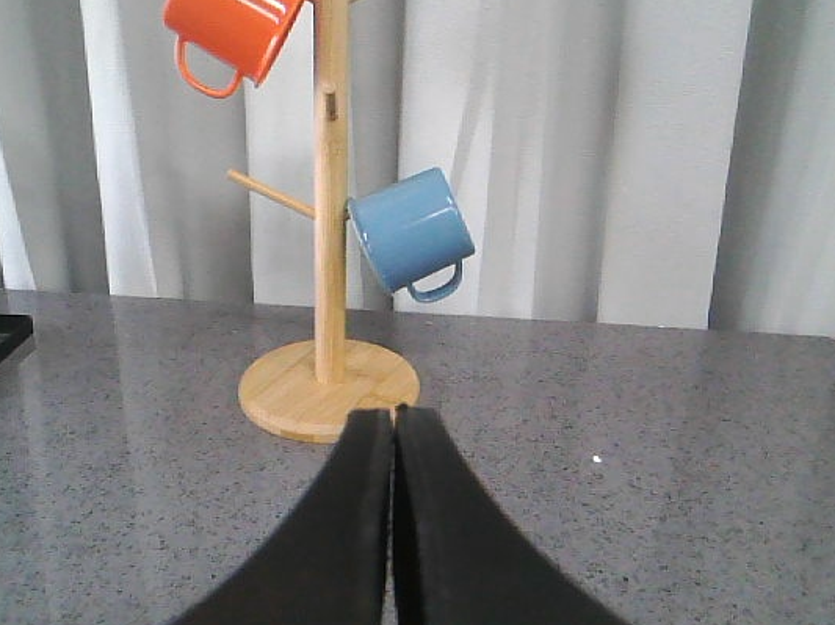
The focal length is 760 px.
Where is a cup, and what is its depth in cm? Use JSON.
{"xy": [411, 229], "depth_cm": 49.4}
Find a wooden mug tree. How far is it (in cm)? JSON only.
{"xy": [298, 390], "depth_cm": 54.6}
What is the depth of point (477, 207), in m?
0.657
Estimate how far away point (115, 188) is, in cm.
67.9
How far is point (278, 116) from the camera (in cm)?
64.0
